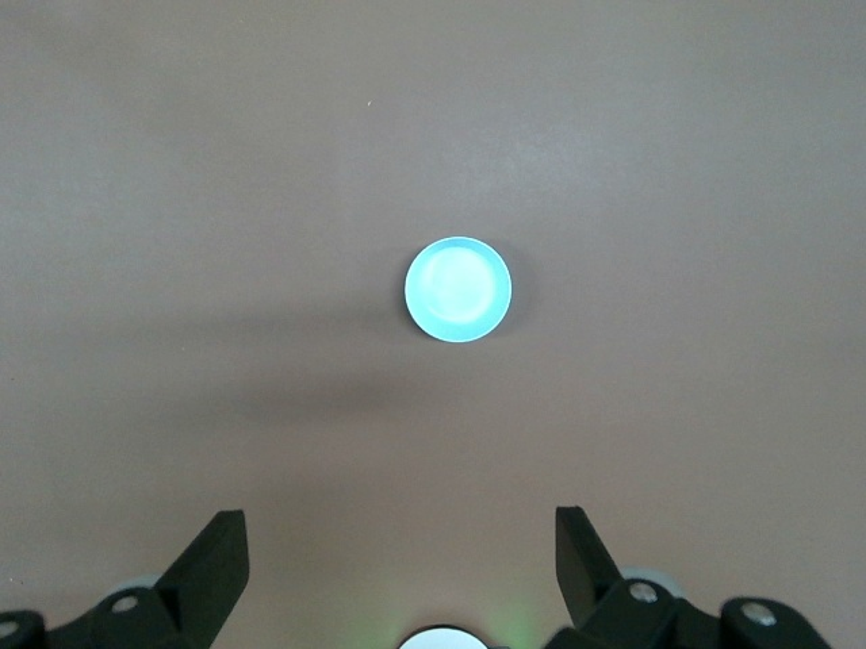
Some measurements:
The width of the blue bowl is 12 centimetres.
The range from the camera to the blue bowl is 62 centimetres.
